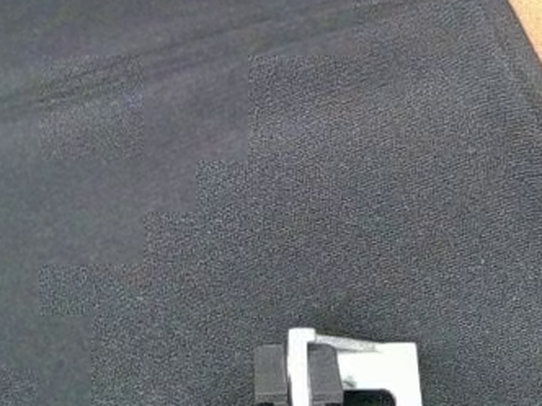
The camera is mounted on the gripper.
Q1. How far away from the viewer does the point at (361, 196) sit? (in centimetres)
A1. 22.3

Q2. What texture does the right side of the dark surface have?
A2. It has a fine, grainy, woven-looking texture.

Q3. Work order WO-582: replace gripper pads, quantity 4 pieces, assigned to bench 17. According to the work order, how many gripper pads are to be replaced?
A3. The work order calls for 4 pieces.

Q4. Please compute the straight-line distance between the spot located at (355, 366) and the point at (361, 196). (in centimetres)
A4. 6.6

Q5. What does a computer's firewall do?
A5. A firewall monitors network traffic and blocks connections that its rules do not allow.

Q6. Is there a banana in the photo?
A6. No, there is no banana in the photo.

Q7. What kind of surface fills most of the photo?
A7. A dark, cloth-like surface fills most of the photo.

Q8. what is distance of the spot located at (355, 366) to the camera
(in centimetres)
A8. 17.6

